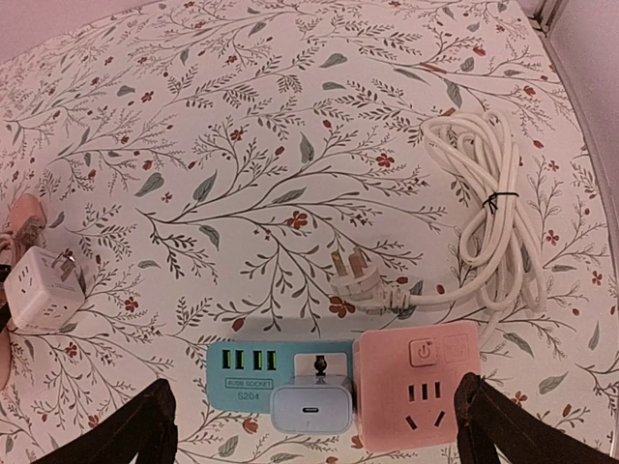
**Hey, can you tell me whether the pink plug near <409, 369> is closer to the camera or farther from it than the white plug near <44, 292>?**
closer

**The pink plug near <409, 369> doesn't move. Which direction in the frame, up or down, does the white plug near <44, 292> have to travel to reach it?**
down

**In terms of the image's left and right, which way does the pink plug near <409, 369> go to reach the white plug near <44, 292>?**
left

